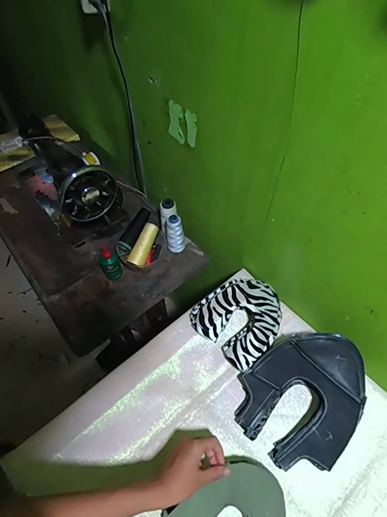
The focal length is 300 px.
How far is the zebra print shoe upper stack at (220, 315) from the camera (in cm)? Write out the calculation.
Edge pixels: (268, 285), (212, 342)
Actual span ≈ 17.1 cm
Span in the image = √((268 - 212)² + (342 - 285)²) = 80 px
Distance from the camera = focal length × actual span / span in the image = 300 × 17.1 / 80 = 64.1 cm
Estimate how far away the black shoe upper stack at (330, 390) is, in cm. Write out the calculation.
Edge pixels: (319, 332), (320, 469)
Actual span ≈ 24.4 cm
Span in the image = √((320 - 319)² + (469 - 332)²) = 137 px
Distance from the camera = focal length × actual span / span in the image = 300 × 24.4 / 137 = 53.4 cm
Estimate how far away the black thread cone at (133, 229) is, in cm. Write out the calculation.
Edge pixels: (146, 208), (118, 256)
Actual span ≈ 13.7 cm
Span in the image = √((146 - 118)² + (256 - 208)²) = 56 px
Distance from the camera = focal length × actual span / span in the image = 300 × 13.7 / 56 = 73.4 cm
